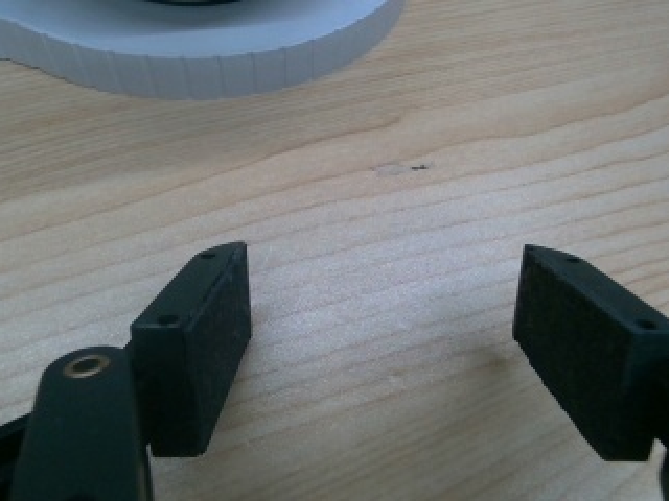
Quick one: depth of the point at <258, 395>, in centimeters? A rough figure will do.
Approx. 10 centimeters

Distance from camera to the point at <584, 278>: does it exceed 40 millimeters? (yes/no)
Yes

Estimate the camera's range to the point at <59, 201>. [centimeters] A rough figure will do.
Approx. 12 centimeters

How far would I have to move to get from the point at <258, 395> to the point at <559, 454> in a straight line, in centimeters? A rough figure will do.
Approx. 7 centimeters

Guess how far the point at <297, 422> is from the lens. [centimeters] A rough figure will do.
Approx. 10 centimeters

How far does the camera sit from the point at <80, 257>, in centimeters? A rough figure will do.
Approx. 11 centimeters

